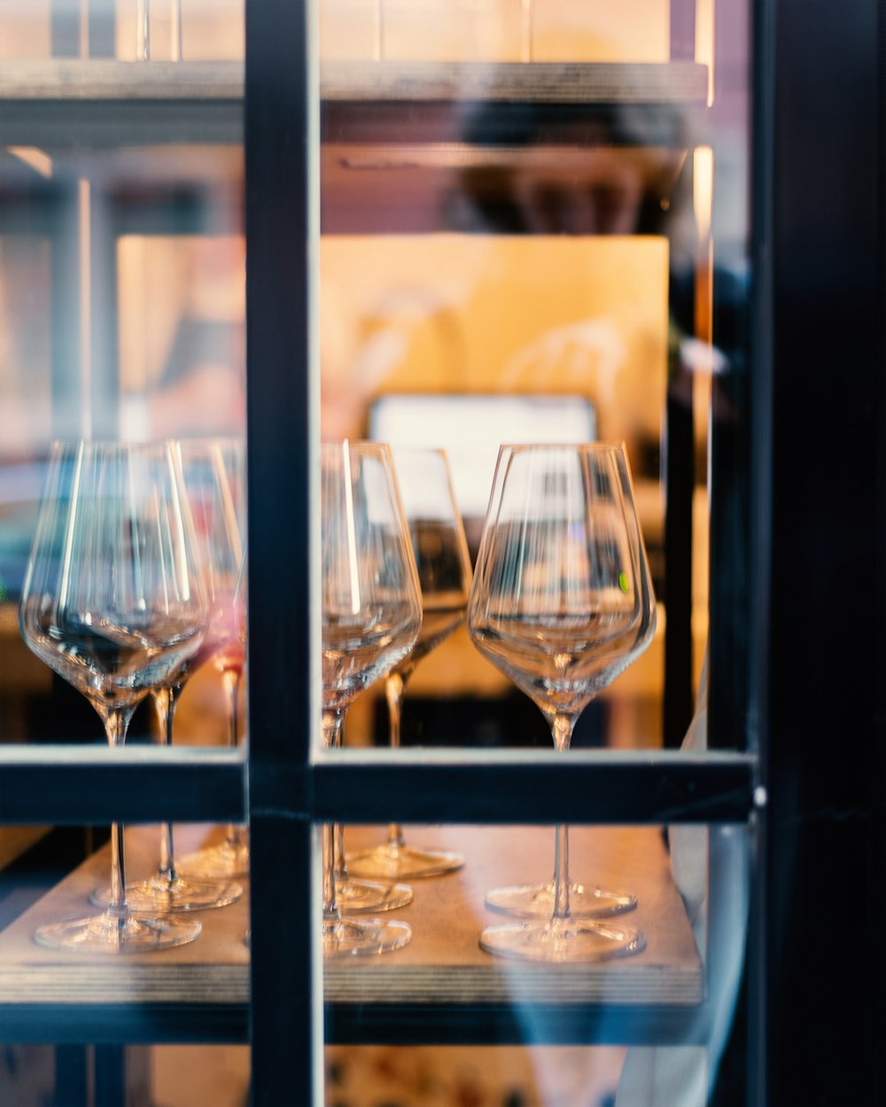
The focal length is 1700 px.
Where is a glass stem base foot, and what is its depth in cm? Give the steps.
Position in the image: (116, 934)
Opposite edges: (34, 937), (200, 930)
Apparent size = sqrt((200 - 34)^2 + (937 - 930)^2) = 166 px
Actual size ≈ 7.7 cm
Depth = focal length * actual size / apparent size = 1700 * 7.7 / 166 = 78.9 cm
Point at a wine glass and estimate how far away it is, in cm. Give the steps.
Position in the image: (561, 638)
Opposite edges: (556, 957), (565, 448)
Apparent size = sqrt((565 - 556)^2 + (957 - 448)^2) = 509 px
Actual size ≈ 23.9 cm
Depth = focal length * actual size / apparent size = 1700 * 23.9 / 509 = 79.8 cm
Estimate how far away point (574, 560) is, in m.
0.790
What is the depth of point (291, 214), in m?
0.674
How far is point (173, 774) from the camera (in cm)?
67.3
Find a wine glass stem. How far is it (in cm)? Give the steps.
Position in the image: (329, 828)
Opposite edges: (329, 921), (331, 711)
Apparent size = sqrt((331 - 329)^2 + (921 - 711)^2) = 210 px
Actual size ≈ 9.5 cm
Depth = focal length * actual size / apparent size = 1700 * 9.5 / 210 = 76.9 cm
